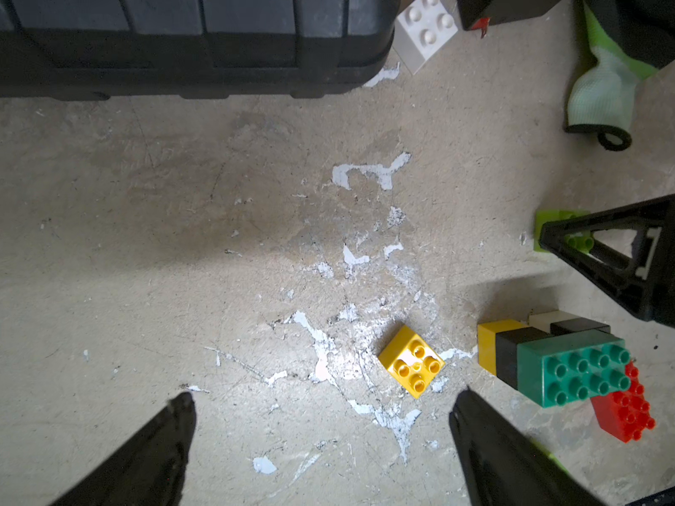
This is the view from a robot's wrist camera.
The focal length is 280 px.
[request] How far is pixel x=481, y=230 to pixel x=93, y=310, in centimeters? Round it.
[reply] 27 cm
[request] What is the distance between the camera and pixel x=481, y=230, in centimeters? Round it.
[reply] 23 cm
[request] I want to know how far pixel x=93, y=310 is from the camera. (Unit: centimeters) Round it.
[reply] 17 cm
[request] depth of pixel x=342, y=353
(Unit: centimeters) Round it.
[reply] 21 cm
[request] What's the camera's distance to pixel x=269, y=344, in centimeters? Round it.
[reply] 20 cm
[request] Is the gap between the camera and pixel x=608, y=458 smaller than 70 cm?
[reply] yes
